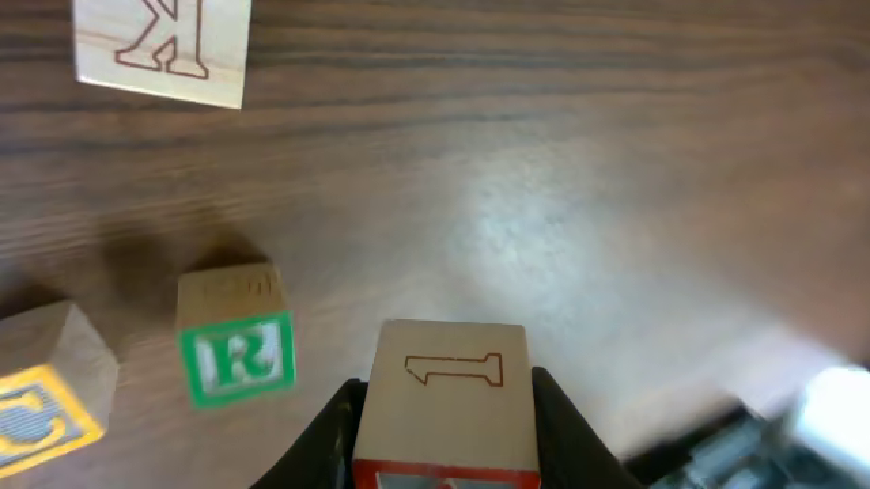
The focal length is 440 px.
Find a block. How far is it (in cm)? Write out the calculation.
Position in the image: (445, 436)
Opposite edges: (364, 404), (533, 404)
Size in the image = 533 − 364 = 169 px
Actual size ≈ 3.1 cm
Depth = focal length × actual size / size in the image = 440 × 3.1 / 169 = 8.1 cm
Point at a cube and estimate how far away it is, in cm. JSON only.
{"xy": [234, 314], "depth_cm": 12.6}
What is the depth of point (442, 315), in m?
0.20
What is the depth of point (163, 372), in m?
0.15
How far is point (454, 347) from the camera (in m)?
0.09
